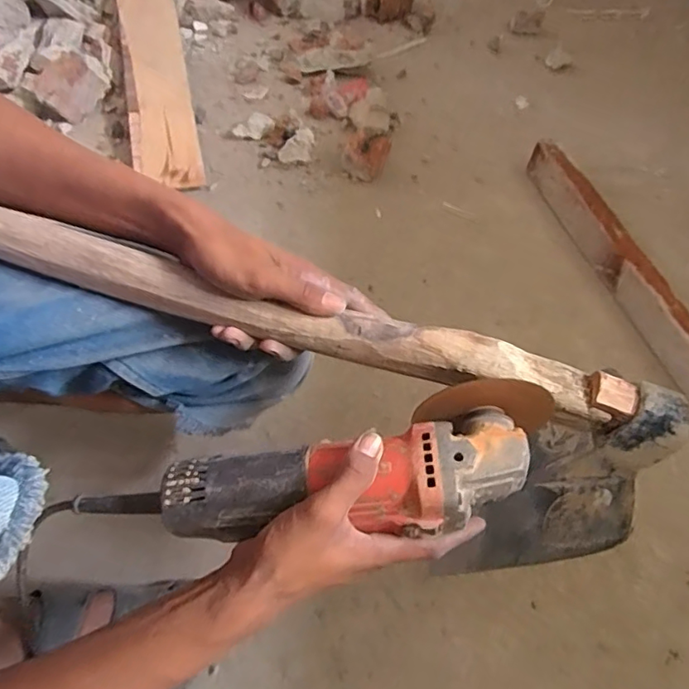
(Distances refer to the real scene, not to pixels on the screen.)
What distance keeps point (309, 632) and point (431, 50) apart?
1.036m

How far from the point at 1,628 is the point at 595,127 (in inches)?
42.51

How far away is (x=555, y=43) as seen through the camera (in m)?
1.093

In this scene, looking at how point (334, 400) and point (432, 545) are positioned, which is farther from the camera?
point (334, 400)

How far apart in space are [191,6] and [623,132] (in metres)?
0.844

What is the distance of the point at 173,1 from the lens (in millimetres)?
1122

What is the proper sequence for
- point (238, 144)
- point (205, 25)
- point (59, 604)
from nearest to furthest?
point (59, 604), point (238, 144), point (205, 25)

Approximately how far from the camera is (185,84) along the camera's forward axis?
99.2 cm

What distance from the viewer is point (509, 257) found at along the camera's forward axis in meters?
0.789

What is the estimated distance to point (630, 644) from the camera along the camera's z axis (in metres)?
0.517

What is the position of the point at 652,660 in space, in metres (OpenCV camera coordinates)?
(0.300, 0.308, 0.508)

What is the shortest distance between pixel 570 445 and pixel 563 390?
132 mm

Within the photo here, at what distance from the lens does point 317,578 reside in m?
0.331

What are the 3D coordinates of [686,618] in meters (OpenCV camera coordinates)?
(0.347, 0.277, 0.529)

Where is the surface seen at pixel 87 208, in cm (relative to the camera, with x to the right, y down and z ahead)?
(-18.4, -9.7, 42.0)

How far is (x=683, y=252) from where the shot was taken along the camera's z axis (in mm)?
808

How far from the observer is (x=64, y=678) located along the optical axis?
31.6cm

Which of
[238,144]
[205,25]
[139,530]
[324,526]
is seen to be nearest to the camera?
[324,526]

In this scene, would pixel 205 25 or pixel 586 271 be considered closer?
pixel 586 271

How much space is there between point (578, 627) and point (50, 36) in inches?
48.05

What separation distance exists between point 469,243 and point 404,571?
0.467 m

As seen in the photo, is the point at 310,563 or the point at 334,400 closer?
the point at 310,563

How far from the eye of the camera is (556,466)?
498 mm
